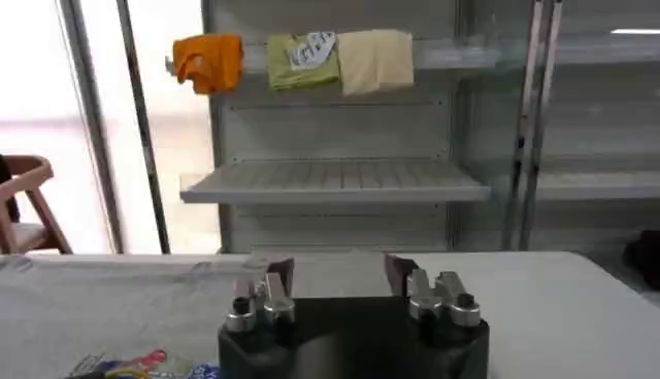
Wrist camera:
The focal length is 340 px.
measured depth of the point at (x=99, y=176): 1.67 m
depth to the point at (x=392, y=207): 1.35 m
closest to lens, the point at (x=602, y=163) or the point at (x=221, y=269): the point at (x=221, y=269)
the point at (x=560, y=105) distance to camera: 1.25 m
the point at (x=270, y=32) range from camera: 1.26 m
